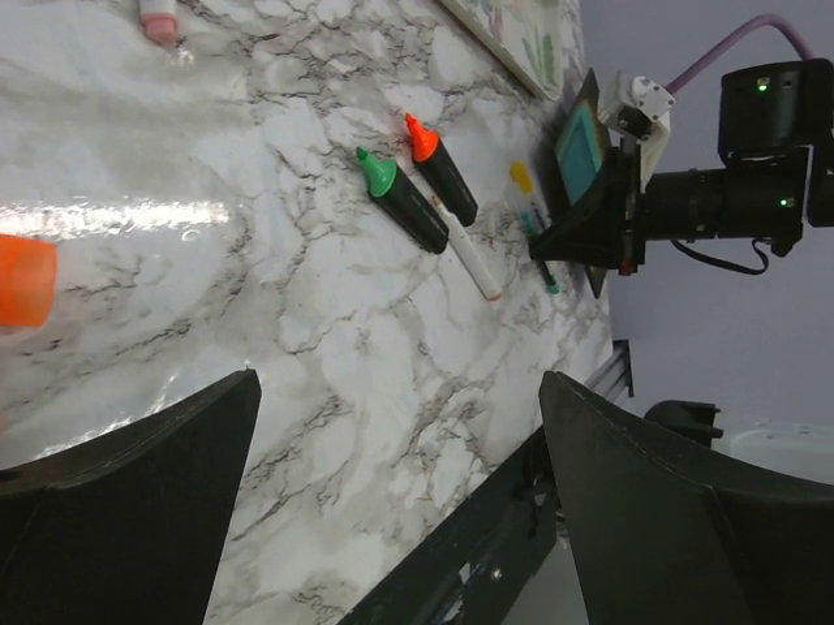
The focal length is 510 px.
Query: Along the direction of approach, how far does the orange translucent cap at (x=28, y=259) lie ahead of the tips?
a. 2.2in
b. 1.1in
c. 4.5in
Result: b.
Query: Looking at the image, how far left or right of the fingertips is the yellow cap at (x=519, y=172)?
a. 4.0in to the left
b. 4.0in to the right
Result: b.
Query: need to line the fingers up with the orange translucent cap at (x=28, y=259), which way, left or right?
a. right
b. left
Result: b.
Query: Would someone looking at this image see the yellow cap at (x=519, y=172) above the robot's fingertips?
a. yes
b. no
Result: a.
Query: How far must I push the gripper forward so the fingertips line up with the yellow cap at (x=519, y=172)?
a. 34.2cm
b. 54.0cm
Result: a.
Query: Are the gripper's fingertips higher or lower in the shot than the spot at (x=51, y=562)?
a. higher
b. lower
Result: a.
